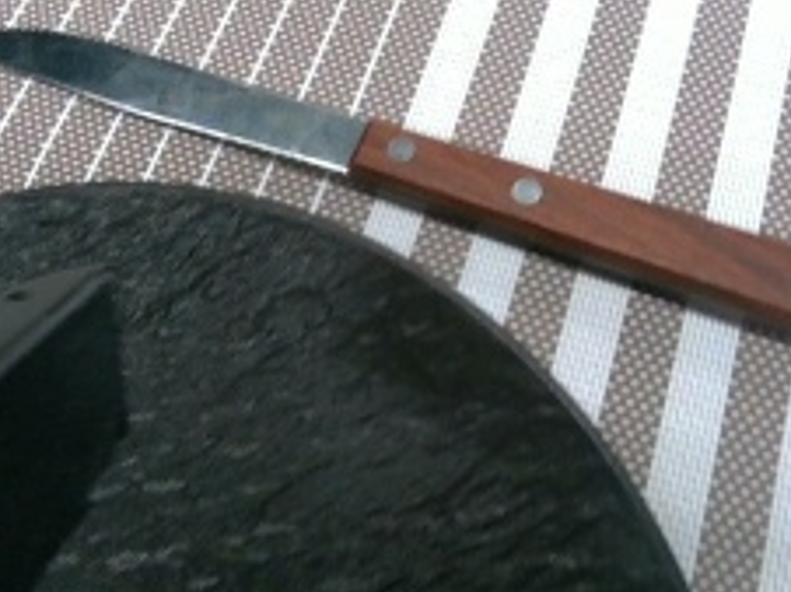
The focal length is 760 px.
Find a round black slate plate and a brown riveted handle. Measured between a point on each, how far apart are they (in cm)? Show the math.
Round black slate plate: at (369, 506), depth ≈ 12.7 cm
Brown riveted handle: at (747, 271), depth ≈ 14.4 cm
Gap across the image ≈ 8.0 cm
Depth gap = 14.4 - 12.7 = 1.7 cm
Total distance = √(gap across the image² + depth gap²) = √(8.0² + 1.7²) = 8.2 cm
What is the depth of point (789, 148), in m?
0.16
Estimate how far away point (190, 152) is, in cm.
17.1
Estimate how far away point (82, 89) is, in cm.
17.6
